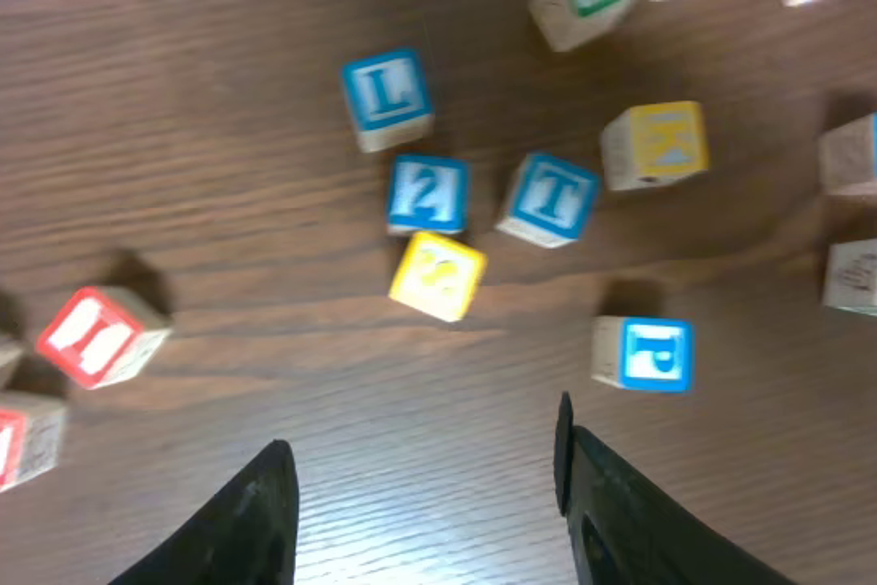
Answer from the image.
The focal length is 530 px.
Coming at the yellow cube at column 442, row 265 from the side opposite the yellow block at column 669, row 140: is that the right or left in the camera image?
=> left
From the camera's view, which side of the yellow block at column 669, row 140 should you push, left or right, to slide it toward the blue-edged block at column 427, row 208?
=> right
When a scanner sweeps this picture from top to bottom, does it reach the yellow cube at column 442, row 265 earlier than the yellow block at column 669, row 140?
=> no
